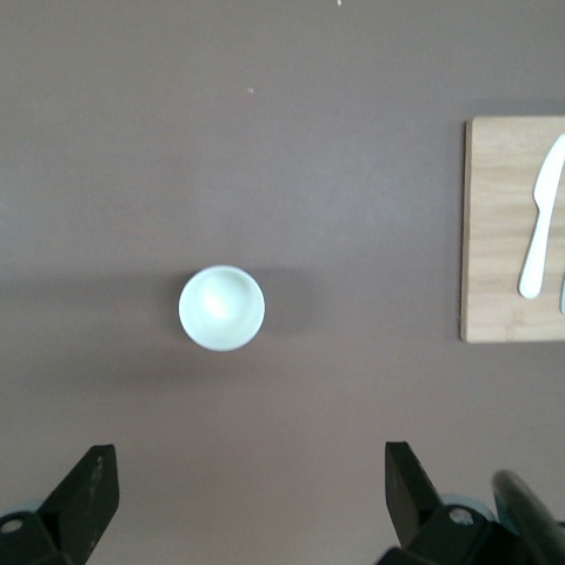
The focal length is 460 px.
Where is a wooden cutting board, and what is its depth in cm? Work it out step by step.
Location: (513, 236)
Endpoints: (557, 117), (557, 340)
Apparent size = 340 - 117 = 223 px
True size: about 23.9 cm
Distance from the camera = focal length * true size / apparent size = 460 * 23.9 / 223 = 49.3 cm
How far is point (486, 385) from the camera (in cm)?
51.3
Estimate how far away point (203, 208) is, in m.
0.479
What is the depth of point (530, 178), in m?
0.476
